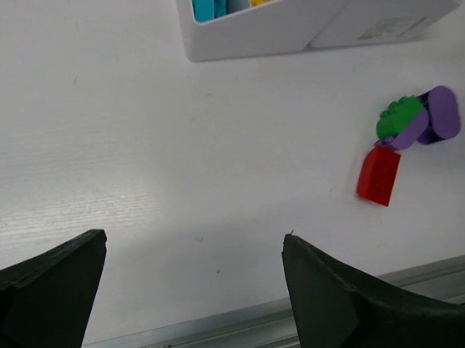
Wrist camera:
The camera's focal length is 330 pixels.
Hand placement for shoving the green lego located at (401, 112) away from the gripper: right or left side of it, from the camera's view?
Left.

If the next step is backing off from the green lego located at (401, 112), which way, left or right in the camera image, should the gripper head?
Left.

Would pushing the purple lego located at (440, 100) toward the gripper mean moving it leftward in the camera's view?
Yes.

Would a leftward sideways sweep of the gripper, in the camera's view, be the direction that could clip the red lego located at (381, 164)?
No.

